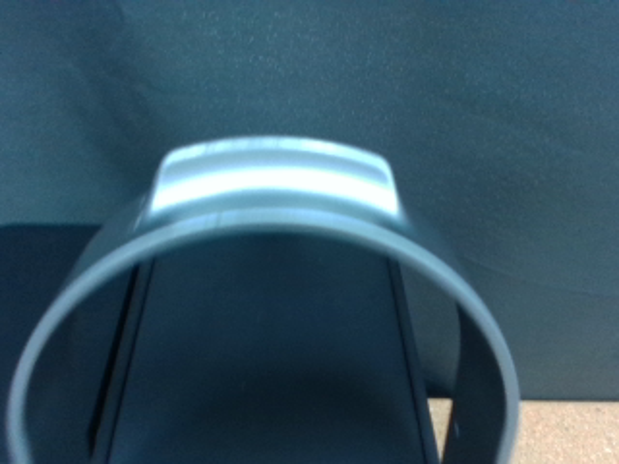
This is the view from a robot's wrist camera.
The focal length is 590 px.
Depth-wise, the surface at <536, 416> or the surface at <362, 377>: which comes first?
the surface at <362, 377>
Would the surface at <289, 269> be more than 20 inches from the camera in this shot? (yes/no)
no
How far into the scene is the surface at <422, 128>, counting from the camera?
14.6 inches
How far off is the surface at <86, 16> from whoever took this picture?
12.7 inches
